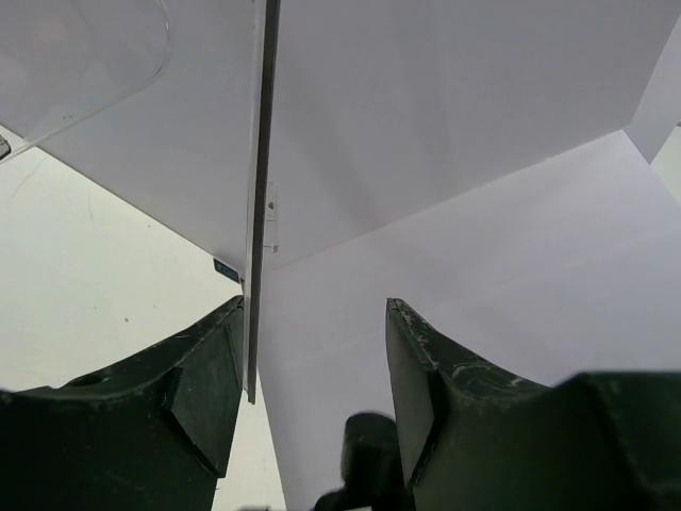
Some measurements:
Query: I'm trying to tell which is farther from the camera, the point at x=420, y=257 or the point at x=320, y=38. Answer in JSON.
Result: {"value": "point at x=420, y=257"}
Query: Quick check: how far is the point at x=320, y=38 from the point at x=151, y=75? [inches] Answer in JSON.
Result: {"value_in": 8.7}
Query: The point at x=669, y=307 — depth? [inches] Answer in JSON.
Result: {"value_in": 29.7}
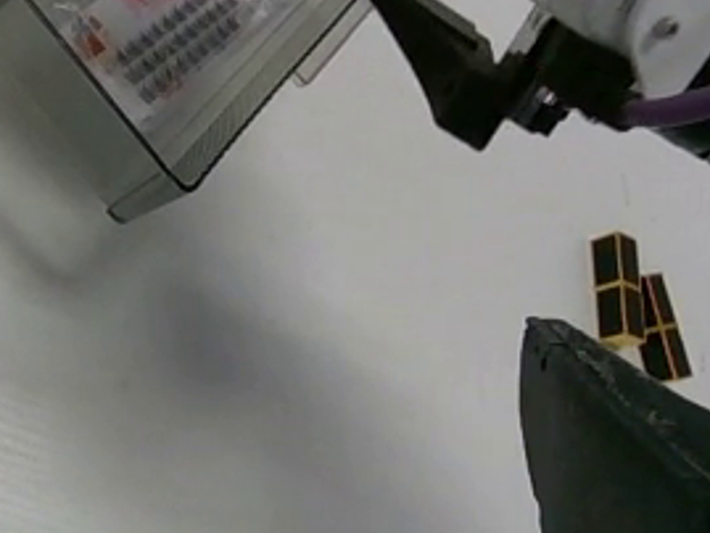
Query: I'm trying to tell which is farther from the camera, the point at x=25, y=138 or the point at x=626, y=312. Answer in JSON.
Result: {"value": "point at x=626, y=312"}
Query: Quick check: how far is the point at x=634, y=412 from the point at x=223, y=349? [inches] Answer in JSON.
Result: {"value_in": 15.6}
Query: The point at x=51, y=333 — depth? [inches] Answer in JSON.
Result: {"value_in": 17.0}
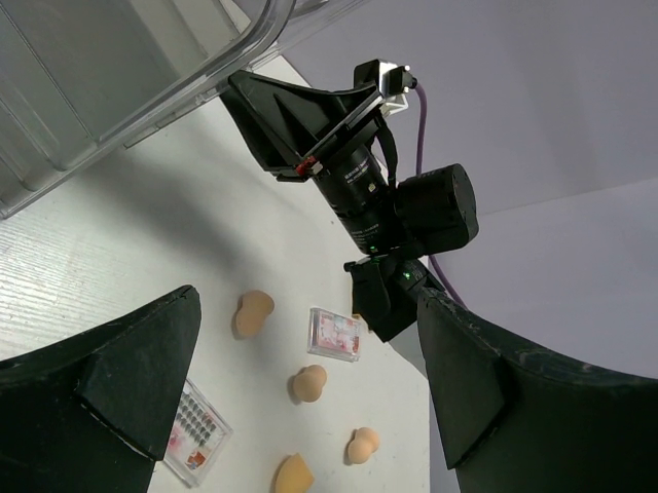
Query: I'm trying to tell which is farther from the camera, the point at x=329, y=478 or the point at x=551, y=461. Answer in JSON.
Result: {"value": "point at x=329, y=478"}
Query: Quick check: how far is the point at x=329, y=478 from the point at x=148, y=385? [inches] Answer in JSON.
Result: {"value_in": 20.9}
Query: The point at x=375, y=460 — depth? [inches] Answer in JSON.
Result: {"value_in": 25.7}
